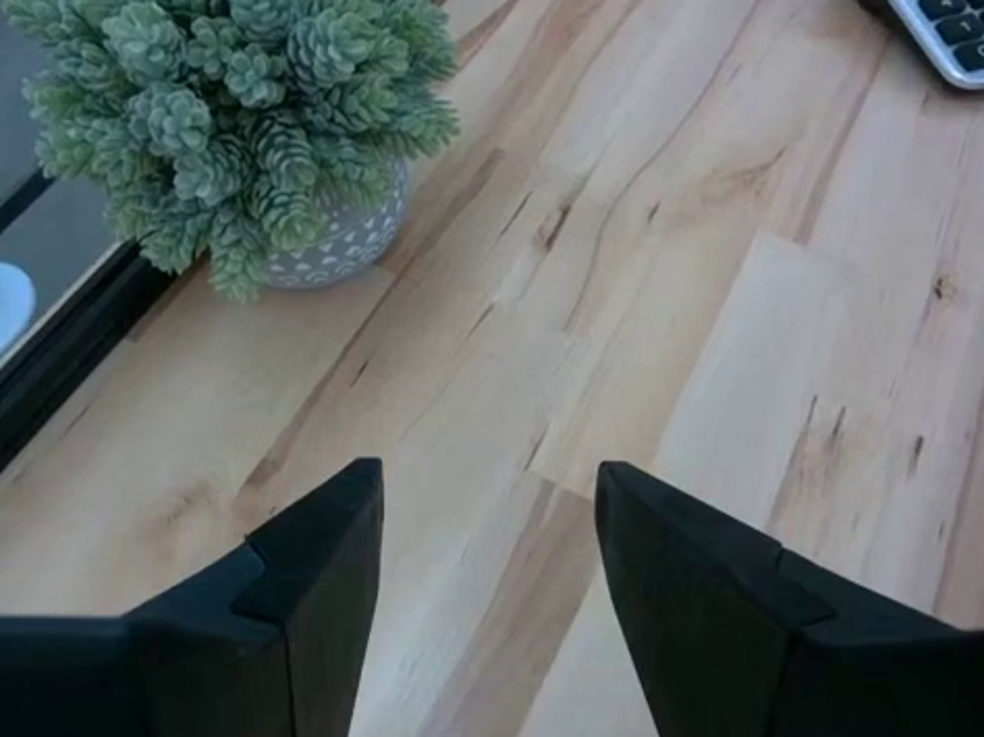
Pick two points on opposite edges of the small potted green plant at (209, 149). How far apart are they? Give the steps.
Actual span ~ 13.8 cm
Opposite edges: (36, 149), (436, 149)
Apparent span = 436 - 36 = 400 px
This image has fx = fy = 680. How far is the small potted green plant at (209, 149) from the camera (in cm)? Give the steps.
Depth = focal length * actual span / apparent span = 680 * 13.8 / 400 = 23.5 cm
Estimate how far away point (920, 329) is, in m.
0.27
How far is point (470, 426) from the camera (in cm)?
26.7
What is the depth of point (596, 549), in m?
0.24
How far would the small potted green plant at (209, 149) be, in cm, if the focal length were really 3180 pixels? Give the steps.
Depth = focal length * actual span / apparent span = 3180 * 13.8 / 400 = 109.7 cm
